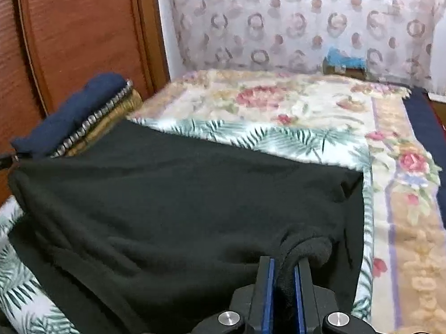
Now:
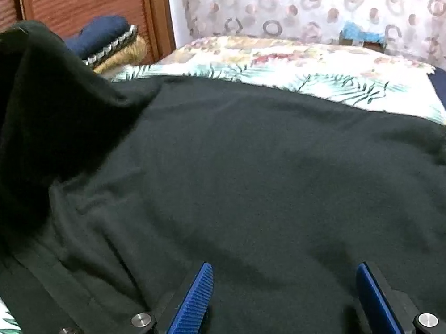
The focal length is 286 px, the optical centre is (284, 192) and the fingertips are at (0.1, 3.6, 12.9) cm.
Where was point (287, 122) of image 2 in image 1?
[239, 174]
